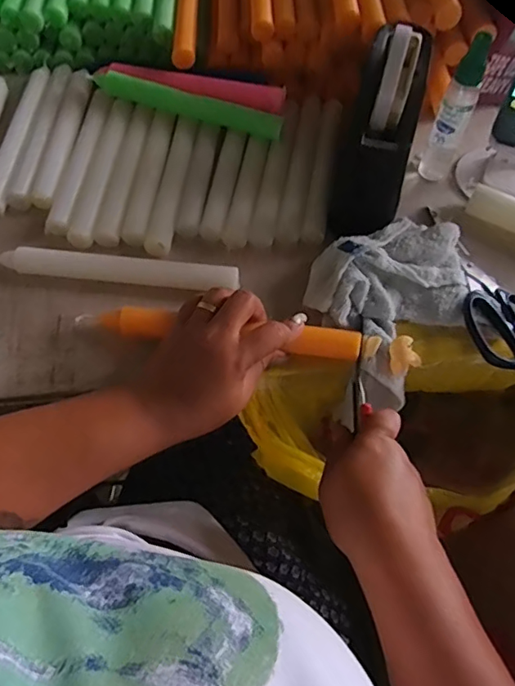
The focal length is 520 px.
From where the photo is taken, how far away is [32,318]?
1.411 ft

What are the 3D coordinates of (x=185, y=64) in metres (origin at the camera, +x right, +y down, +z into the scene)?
(-0.074, -0.289, 0.536)

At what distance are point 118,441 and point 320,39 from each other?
0.448 meters

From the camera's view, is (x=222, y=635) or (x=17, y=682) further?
(x=222, y=635)

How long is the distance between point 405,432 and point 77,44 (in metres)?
0.557

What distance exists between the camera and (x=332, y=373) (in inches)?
16.84

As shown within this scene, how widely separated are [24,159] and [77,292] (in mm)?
154

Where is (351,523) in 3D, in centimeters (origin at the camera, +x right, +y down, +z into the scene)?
(5.9, 11.5, 32.7)

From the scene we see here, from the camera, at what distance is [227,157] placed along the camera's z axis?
510 millimetres

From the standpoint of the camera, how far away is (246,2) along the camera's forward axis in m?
0.551

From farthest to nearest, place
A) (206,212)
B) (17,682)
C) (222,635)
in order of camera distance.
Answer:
(206,212) → (222,635) → (17,682)

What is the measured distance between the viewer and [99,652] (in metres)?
0.202

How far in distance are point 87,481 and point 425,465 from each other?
13.10 inches

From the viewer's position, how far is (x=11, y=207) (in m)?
0.475

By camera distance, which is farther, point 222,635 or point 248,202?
point 248,202

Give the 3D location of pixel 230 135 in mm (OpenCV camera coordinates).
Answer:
(-27, -212, 525)

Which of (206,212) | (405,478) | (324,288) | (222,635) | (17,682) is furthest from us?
(206,212)

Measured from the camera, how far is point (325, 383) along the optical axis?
0.432 metres

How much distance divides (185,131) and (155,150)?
0.042 meters

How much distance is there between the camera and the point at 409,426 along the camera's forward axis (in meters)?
0.538

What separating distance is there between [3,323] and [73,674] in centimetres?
30.7

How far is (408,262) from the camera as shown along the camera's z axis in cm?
42.8
